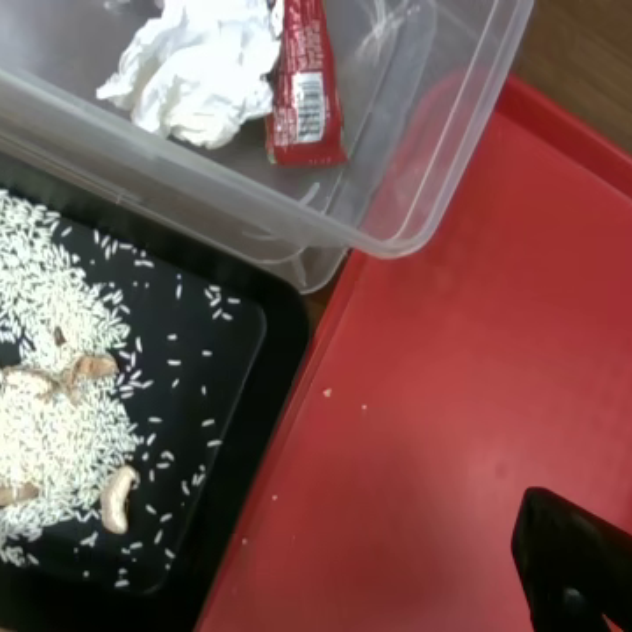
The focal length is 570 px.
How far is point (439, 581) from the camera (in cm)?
33.5
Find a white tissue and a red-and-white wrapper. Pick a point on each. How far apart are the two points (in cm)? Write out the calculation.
White tissue: pixel (190, 81), depth ≈ 26.0 cm
Red-and-white wrapper: pixel (306, 120), depth ≈ 28.0 cm
Offset in the image plane ≈ 5.6 cm
Depth offset = 28.0 - 26.0 = 2.0 cm
Total distance = √(offset in the image plane² + depth offset²) = √(5.6² + 2.0²) = 5.9 cm
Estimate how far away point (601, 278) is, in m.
0.358
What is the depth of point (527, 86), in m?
0.325
